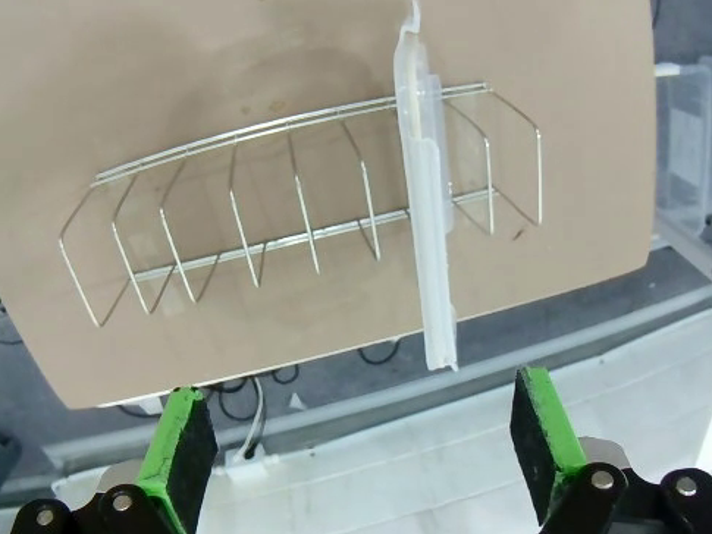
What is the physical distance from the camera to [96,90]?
33.5 cm

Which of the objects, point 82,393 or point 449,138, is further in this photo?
point 82,393

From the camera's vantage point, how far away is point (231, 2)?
12.72 inches

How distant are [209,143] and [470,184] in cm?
20.1

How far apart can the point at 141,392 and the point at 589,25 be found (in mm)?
499

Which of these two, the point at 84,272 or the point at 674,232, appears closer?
the point at 84,272

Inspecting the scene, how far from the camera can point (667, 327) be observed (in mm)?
1662

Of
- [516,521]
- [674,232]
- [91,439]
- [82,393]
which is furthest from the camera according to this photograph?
[91,439]

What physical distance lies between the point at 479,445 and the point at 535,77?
4.316 ft

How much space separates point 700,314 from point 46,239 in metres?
1.99

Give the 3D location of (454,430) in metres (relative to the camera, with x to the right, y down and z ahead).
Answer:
(0.297, 0.498, 1.557)

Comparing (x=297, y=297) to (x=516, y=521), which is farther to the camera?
(x=516, y=521)

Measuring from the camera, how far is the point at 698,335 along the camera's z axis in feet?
5.20

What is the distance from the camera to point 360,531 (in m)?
1.34

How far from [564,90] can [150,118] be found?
31.3cm

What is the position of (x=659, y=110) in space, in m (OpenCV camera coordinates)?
(0.837, -0.438, 1.271)

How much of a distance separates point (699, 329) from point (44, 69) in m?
1.96

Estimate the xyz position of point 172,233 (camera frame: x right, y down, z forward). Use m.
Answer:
(-0.141, -0.026, 0.395)

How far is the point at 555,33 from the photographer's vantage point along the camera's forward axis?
1.183 ft

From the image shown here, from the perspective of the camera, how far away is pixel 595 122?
0.40 metres

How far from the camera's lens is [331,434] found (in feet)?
5.44

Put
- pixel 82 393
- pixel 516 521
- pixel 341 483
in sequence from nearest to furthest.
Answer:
pixel 82 393 < pixel 516 521 < pixel 341 483

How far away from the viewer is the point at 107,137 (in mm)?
352
